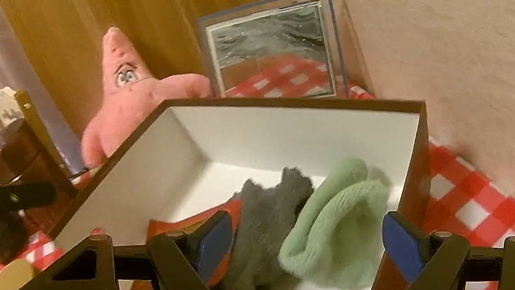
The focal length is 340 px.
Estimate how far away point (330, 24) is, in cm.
46.1
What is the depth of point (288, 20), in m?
0.474
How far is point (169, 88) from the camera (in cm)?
50.1
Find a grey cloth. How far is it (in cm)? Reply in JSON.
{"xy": [269, 208], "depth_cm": 34.3}
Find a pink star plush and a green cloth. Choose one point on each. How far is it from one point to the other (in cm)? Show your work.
Pink star plush: pixel (124, 93), depth ≈ 46.7 cm
Green cloth: pixel (340, 222), depth ≈ 26.7 cm
Offset across the image ≈ 33.1 cm
Depth offset = 46.7 - 26.7 = 20.0 cm
Distance = √(offset across the image² + depth offset²) = √(33.1² + 20.0²) = 38.7 cm
